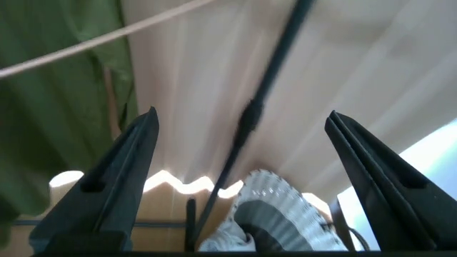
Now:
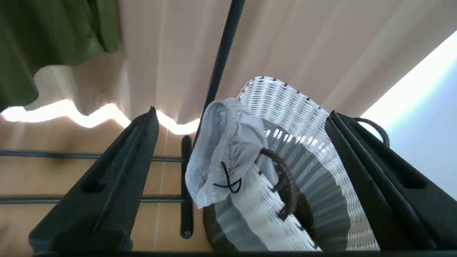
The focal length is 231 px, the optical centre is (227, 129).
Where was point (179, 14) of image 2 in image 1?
[187, 113]
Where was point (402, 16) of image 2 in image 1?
[389, 113]
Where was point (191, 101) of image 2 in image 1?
[196, 167]
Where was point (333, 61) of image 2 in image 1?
[327, 140]
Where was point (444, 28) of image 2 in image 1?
[428, 123]
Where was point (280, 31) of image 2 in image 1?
[277, 122]
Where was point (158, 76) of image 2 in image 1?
[168, 150]
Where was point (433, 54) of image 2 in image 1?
[419, 143]
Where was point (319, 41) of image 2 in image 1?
[314, 126]
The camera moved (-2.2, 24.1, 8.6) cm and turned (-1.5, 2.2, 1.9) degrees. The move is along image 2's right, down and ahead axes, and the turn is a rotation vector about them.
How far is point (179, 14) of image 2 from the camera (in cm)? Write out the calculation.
Same point in image 1: (187, 113)
Lens distortion: small
Corrected for the turn = (187, 113) rotated by (1.5, -2.2, -1.9) degrees = (177, 108)
Parallax in y = 108 − 14 = 94 px
Pixels from centre = 108 − 129 = -21 px
Depth = (focal length × move down − pixels from centre × move ahead) / parallax = (231 × 24.1 − (-21) × 8.6) / 94 = (5567.1 − (-180.6)) / 94 = 5747.7 / 94 = 61.1 cm
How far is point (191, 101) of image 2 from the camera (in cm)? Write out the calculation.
Same point in image 1: (196, 167)
Lens distortion: small
Corrected for the turn = (196, 167) rotated by (1.5, -2.2, -1.9) degrees = (188, 162)
Parallax in y = 162 − 101 = 61 px
Pixels from centre = 162 − 129 = 33 px
Depth = (focal length × move down − pixels from centre × move ahead) / parallax = (231 × 24.1 − 33 × 8.6) / 61 = (5567.1 − 283.8) / 61 = 5283.3 / 61 = 86.6 cm
